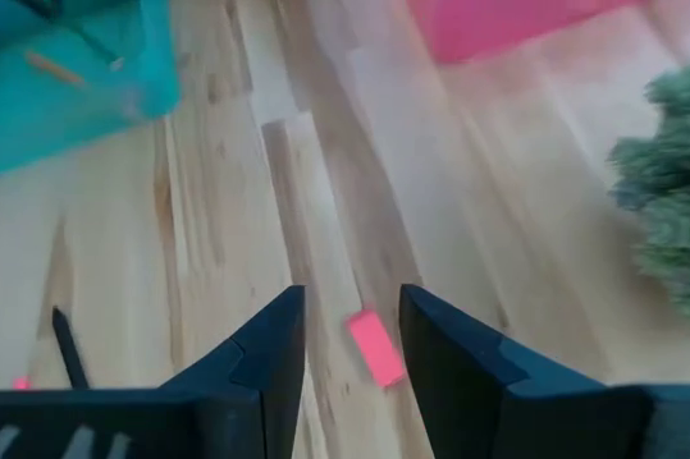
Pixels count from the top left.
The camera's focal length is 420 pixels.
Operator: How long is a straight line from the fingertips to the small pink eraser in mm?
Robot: 172 mm
